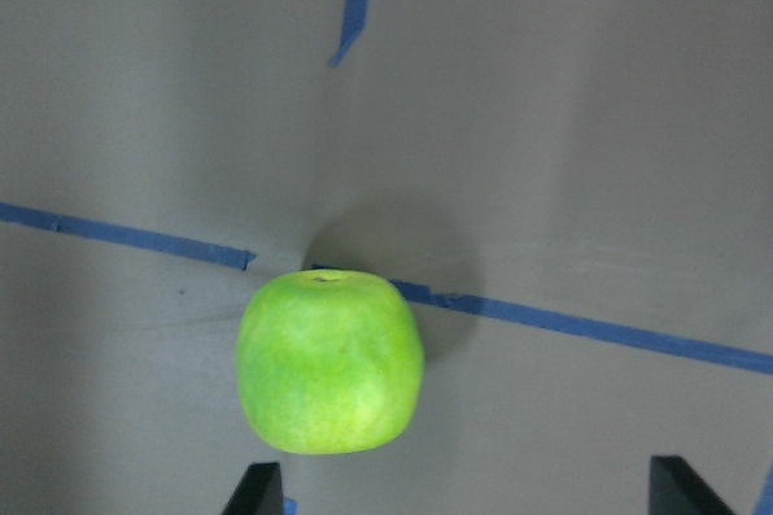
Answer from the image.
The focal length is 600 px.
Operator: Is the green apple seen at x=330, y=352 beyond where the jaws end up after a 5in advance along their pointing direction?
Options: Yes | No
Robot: No
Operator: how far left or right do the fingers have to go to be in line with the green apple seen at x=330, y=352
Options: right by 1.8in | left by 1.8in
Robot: left by 1.8in
